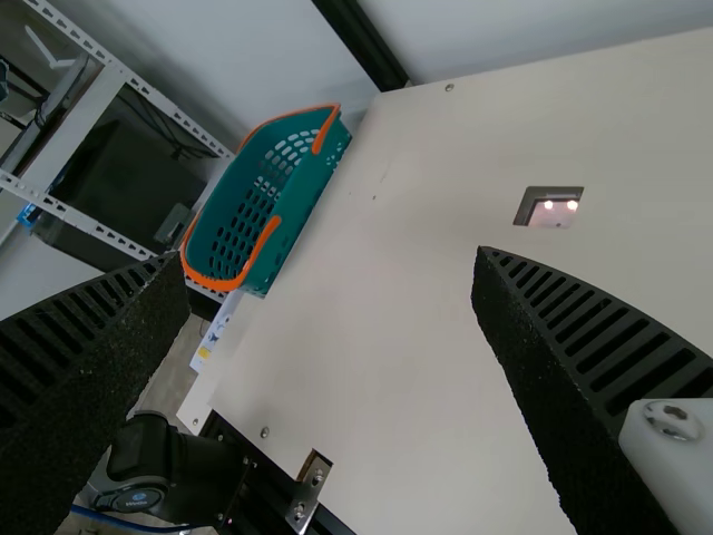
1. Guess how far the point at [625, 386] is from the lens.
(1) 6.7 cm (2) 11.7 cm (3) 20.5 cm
1
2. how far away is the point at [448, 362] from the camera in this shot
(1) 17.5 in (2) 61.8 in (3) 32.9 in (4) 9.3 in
1
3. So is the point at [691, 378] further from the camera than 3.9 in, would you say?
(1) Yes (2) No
2
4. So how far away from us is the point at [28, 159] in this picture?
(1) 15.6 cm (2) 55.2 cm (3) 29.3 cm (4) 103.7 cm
4
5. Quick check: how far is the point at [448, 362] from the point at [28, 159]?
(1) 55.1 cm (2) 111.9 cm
2
